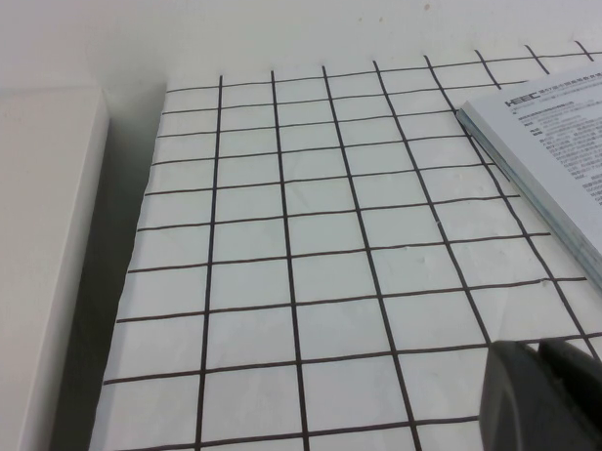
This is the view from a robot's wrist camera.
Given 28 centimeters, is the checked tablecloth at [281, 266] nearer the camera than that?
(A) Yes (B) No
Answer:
B
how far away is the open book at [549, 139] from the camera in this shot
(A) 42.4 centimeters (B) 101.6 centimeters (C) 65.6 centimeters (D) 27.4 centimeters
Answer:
A
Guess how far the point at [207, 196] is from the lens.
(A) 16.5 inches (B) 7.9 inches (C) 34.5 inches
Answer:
A
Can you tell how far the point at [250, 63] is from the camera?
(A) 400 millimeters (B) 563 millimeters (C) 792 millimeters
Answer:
B
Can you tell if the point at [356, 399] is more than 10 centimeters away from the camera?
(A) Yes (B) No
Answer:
A
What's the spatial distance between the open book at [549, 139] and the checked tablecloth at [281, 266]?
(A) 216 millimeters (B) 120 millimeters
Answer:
A
